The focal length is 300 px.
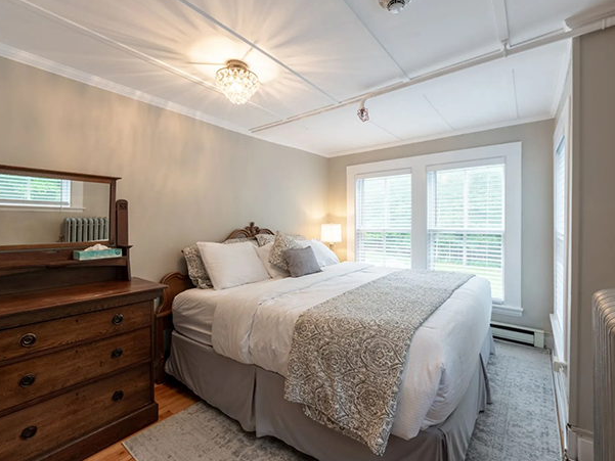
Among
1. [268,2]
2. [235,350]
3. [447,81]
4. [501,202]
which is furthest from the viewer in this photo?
[501,202]

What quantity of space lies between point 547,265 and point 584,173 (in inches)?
76.5

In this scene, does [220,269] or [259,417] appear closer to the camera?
[259,417]

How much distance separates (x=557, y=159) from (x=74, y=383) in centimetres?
432

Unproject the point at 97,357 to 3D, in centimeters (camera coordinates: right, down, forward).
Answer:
(-132, 80, 186)

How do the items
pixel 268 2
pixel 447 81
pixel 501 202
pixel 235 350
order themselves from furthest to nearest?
pixel 501 202
pixel 447 81
pixel 235 350
pixel 268 2

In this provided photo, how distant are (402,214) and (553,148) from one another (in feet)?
5.84

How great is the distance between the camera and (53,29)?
6.04 ft

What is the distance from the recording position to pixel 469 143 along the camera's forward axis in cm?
366

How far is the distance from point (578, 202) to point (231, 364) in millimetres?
2412

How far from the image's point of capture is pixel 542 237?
3188 mm

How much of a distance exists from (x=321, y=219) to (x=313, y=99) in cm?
234

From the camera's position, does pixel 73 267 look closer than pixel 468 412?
No

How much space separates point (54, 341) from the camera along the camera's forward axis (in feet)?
5.55

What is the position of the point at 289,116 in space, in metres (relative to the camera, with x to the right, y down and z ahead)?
(-0.19, -1.22, 3.22)

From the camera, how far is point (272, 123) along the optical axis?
3.42 meters

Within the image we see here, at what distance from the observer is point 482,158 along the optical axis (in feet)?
11.6

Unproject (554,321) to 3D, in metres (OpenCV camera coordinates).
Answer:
(2.45, 0.91, 2.84)

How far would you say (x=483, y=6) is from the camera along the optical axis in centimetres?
162

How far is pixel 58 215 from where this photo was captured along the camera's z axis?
2.18m

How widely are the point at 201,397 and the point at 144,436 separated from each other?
45 cm

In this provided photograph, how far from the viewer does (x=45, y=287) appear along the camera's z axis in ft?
6.92

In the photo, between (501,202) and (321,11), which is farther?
(501,202)
